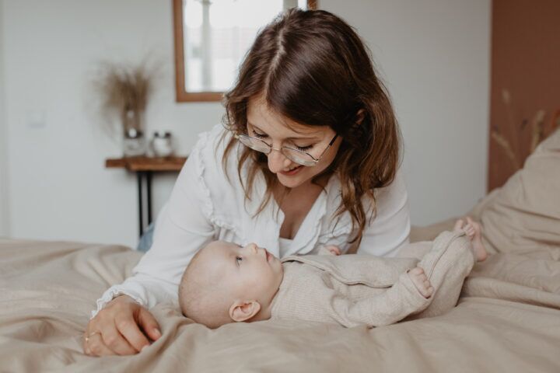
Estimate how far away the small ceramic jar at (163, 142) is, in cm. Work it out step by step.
Edges: (162, 131), (162, 157)
True span ~ 19.0 cm
Span in the image = 157 - 131 = 26 px
Focal length ~ 570 px
Distance = focal length * true span / span in the image = 570 * 19.0 / 26 = 416.5 cm
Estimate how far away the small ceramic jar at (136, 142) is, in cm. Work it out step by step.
Edges: (132, 127), (132, 156)
True span ~ 21.0 cm
Span in the image = 156 - 127 = 29 px
Distance = focal length * true span / span in the image = 570 * 21.0 / 29 = 412.8 cm
